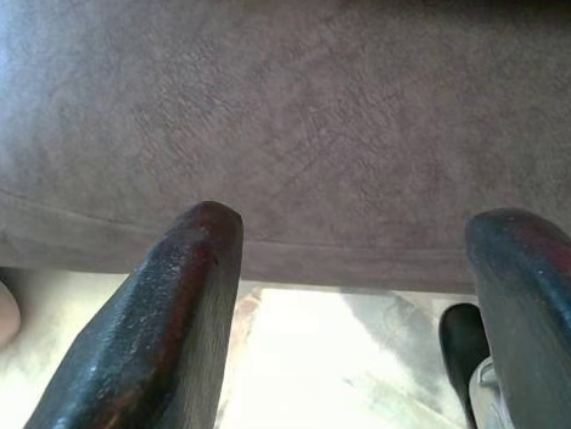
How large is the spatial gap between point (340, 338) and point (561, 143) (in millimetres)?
468

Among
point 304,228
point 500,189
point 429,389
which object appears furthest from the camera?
point 429,389

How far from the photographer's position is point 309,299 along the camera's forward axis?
0.649 metres

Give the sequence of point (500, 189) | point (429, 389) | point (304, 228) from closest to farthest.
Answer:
point (500, 189) → point (304, 228) → point (429, 389)

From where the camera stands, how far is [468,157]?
0.218 meters

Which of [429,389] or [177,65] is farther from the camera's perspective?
[429,389]

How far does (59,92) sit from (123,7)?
6.1cm

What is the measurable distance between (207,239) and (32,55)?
0.251m

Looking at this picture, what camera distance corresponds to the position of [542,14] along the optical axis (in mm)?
198

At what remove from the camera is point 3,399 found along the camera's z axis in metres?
0.776

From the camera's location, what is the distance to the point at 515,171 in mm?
212

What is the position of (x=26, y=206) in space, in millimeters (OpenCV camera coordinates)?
(-164, -5, 322)

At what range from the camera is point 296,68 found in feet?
0.759

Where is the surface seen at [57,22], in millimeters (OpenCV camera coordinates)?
(-122, -103, 267)

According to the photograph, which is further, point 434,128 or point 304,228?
point 304,228

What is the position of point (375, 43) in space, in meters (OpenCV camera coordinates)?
(0.041, -0.078, 0.218)

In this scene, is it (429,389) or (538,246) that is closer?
(538,246)

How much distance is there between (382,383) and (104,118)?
1.567ft

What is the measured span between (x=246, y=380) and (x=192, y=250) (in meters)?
0.614

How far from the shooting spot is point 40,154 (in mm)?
296

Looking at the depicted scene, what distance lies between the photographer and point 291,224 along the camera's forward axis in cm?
26.0

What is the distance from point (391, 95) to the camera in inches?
8.71

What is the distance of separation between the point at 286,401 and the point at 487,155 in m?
0.503
